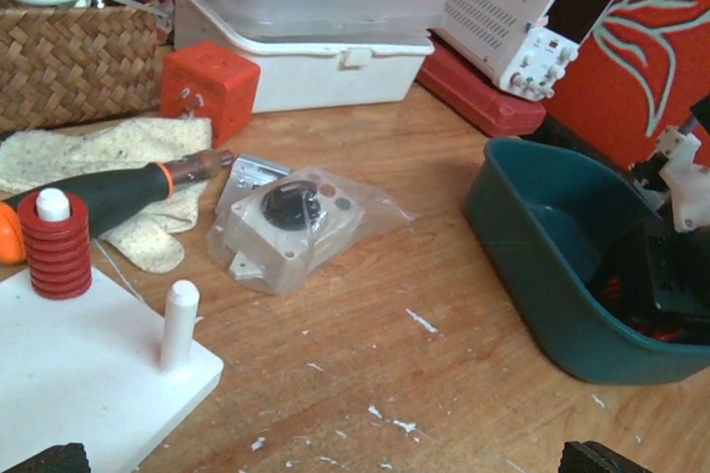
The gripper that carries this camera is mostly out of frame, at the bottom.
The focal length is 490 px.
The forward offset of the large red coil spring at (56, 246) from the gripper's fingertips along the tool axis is 14.2 centimetres.
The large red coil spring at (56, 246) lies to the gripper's left.
